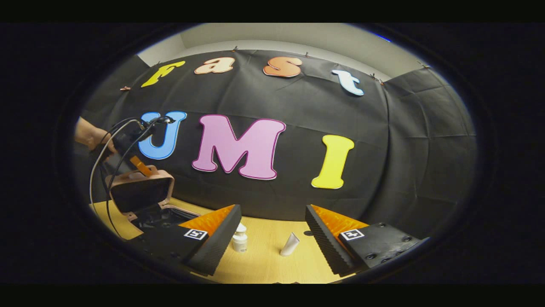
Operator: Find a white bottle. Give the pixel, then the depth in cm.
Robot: (240, 238), 32.3 centimeters
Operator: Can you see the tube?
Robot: Yes
